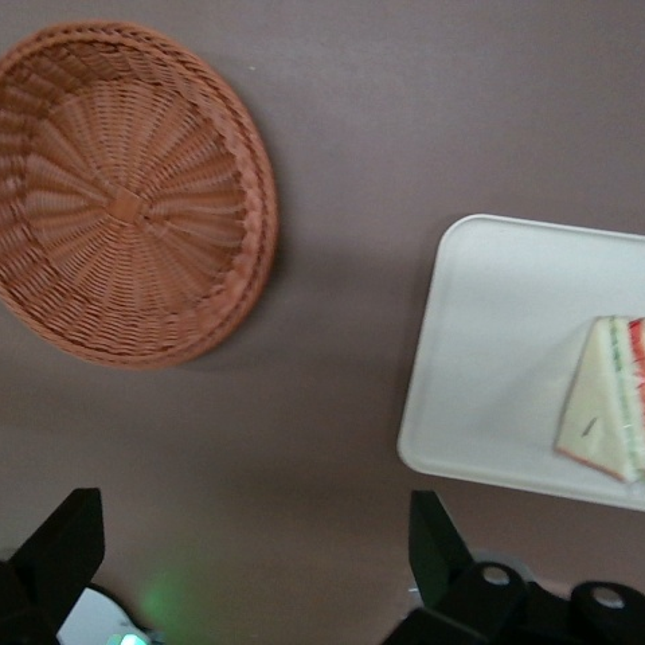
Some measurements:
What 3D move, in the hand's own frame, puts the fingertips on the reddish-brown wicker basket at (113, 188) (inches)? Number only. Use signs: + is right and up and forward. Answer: [-6.3, 5.0, 13.7]
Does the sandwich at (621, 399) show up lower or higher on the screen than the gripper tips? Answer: Higher
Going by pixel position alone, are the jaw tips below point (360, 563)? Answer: Nope
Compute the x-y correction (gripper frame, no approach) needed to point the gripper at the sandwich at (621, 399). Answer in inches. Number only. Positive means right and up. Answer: [11.2, -2.0]
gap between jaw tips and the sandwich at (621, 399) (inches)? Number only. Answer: 15.5
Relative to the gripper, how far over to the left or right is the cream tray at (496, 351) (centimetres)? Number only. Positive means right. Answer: 20.2
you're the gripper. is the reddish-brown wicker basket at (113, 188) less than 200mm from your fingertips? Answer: Nope
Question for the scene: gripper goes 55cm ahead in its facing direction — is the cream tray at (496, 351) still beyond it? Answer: Nope
